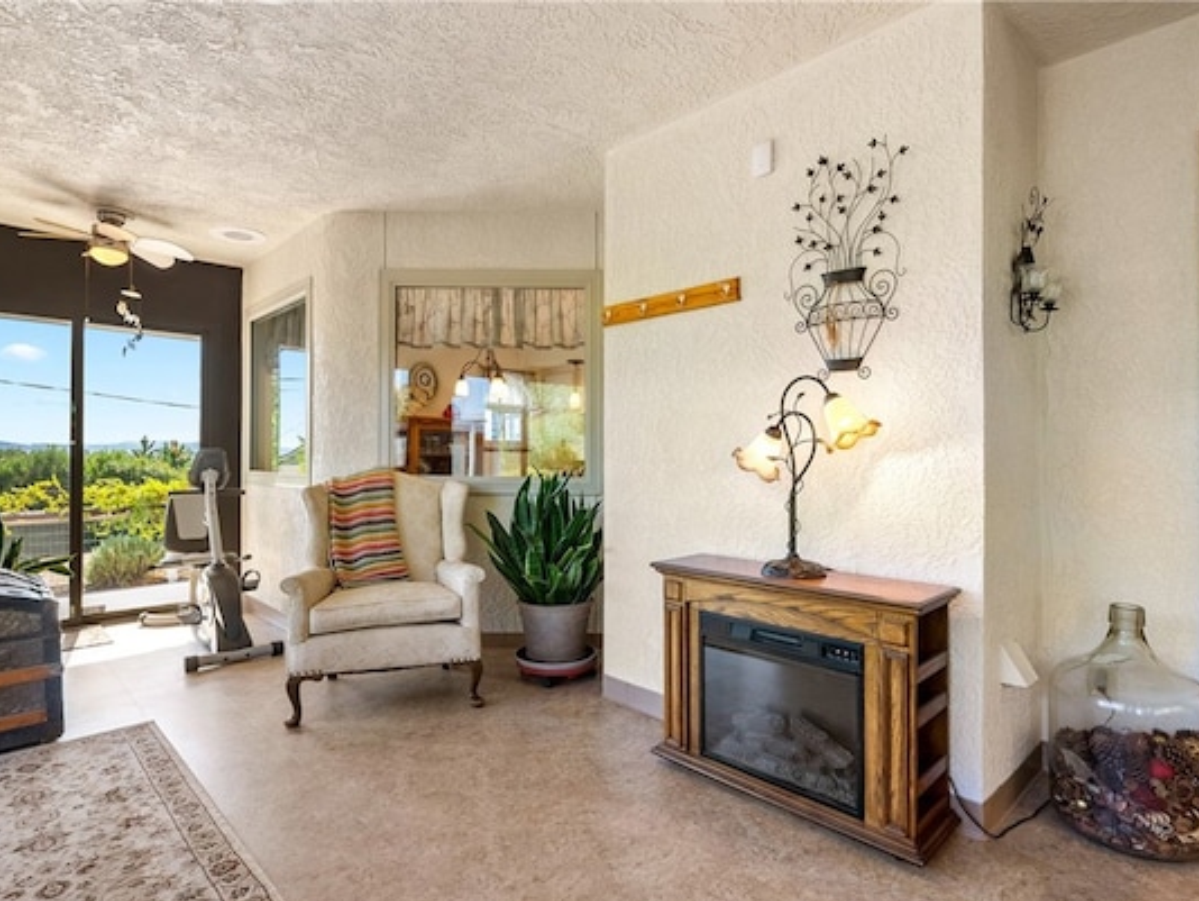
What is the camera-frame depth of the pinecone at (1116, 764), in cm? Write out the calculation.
Opposite edges: (1119, 732), (1119, 793)
Real size parallel to the image plane ≈ 18.5 cm
Apparent size = 793 − 732 = 61 px
Focal length ≈ 650 px
Distance from the camera = focal length × real size / apparent size = 650 × 18.5 / 61 = 197.1 cm
